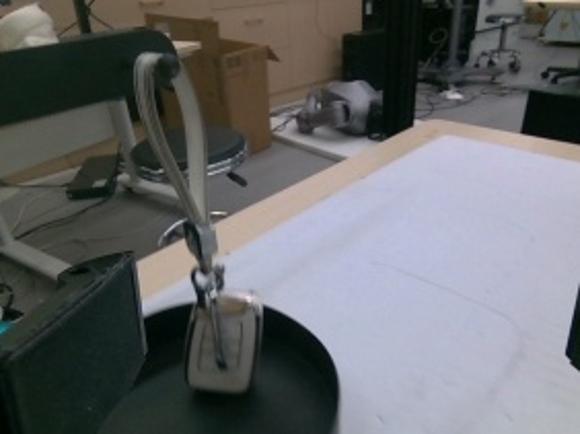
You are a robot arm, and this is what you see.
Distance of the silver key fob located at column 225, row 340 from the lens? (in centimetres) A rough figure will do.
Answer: 26
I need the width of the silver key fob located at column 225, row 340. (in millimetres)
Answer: 42
